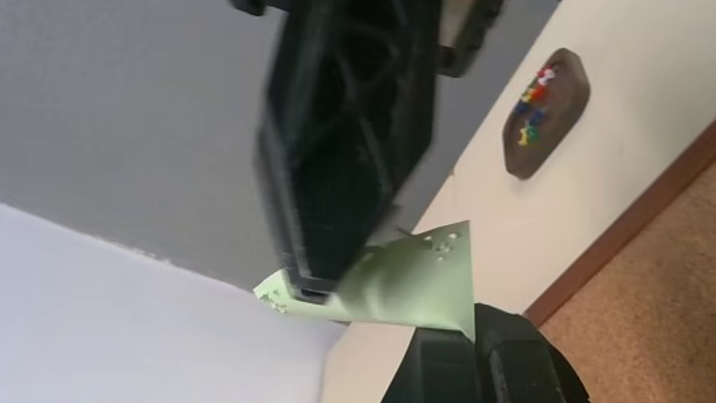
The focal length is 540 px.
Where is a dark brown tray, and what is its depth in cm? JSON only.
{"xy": [567, 90], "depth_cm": 38.5}
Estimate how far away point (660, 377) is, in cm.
21.1
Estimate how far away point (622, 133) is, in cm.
32.0
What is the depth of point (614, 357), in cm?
24.0
